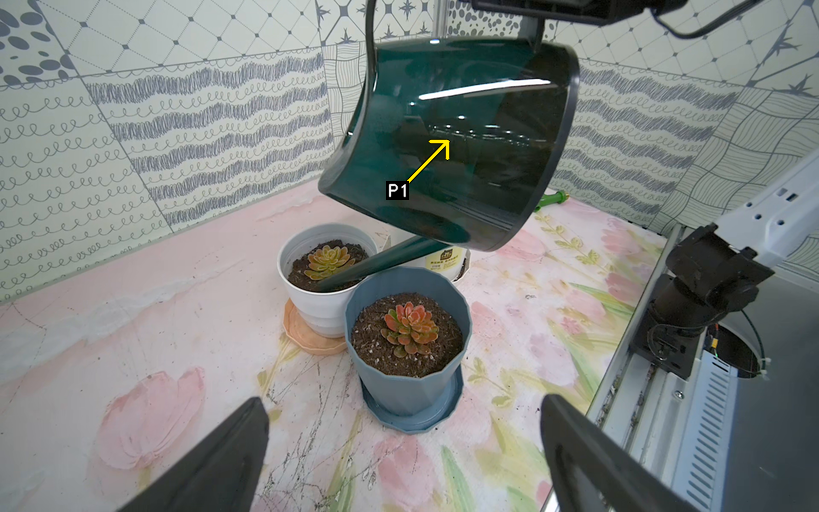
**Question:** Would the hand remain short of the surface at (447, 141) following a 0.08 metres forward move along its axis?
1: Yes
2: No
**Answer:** 1

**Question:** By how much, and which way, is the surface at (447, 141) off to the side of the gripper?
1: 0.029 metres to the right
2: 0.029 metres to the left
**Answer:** 1

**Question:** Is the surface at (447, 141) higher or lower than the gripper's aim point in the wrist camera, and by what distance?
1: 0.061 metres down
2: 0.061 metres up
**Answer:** 2

